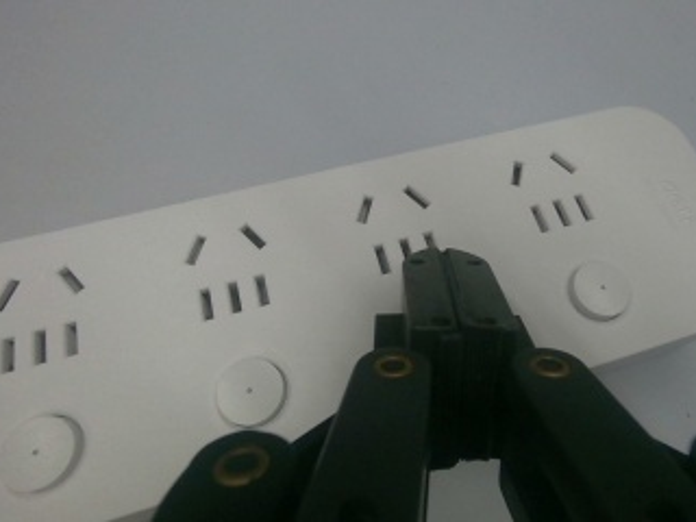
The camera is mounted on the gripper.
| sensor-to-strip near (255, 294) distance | 11 cm |
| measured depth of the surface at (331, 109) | 17 cm |
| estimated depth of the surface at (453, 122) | 17 cm |
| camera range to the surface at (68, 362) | 11 cm |
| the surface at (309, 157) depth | 16 cm |
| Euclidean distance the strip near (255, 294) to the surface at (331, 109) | 9 cm |
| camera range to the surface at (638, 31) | 18 cm |
